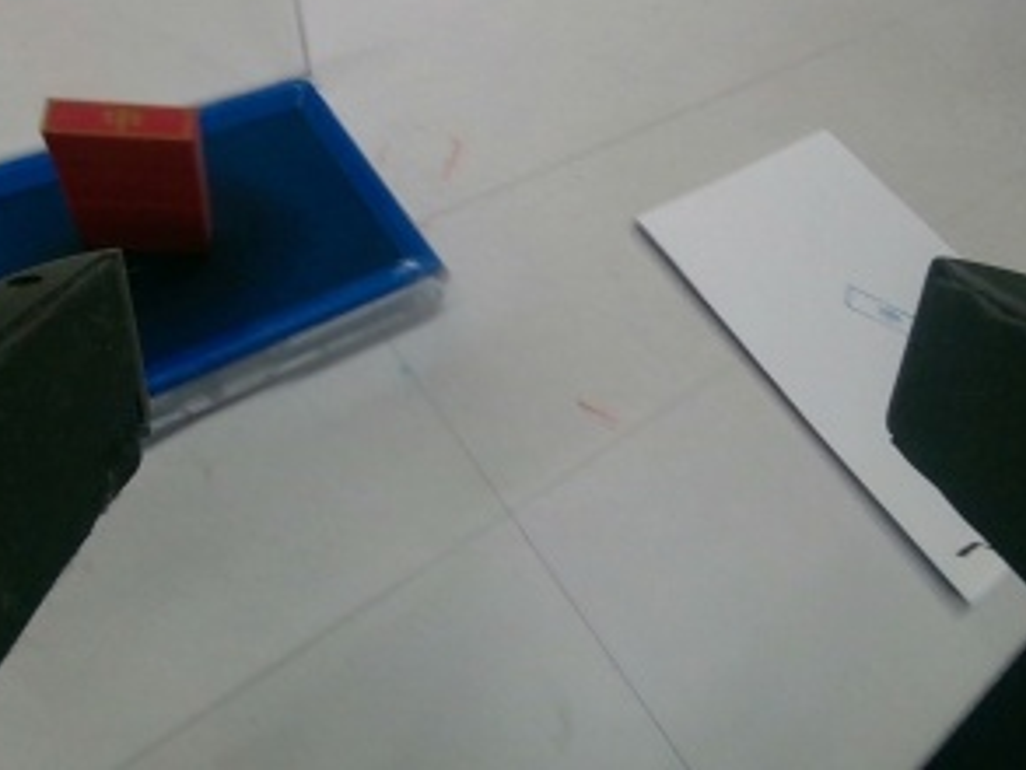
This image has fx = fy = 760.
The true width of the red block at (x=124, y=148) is 3.4 cm.
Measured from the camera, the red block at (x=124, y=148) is 17.2 cm away.
